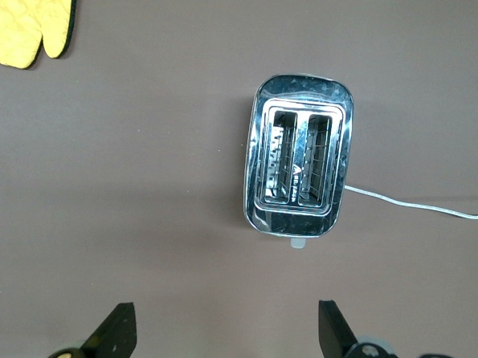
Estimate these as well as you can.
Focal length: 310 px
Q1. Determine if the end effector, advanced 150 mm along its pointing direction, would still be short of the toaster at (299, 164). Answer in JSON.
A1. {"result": true}

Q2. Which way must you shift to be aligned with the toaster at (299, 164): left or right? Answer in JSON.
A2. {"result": "right"}

